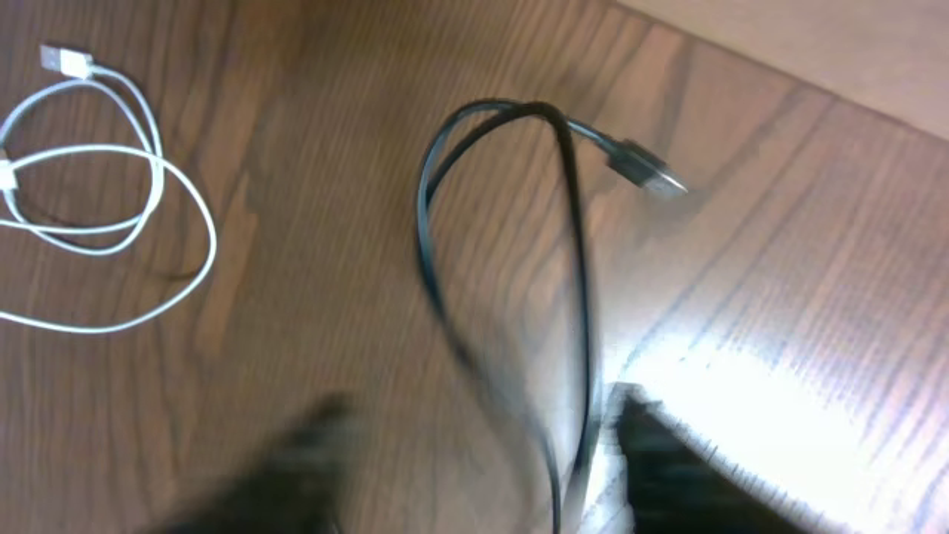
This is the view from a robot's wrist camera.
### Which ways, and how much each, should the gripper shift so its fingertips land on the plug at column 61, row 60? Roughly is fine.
23 centimetres left / 6 centimetres up / 22 centimetres forward

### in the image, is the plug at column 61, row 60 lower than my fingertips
no

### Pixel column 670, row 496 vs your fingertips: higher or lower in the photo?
lower

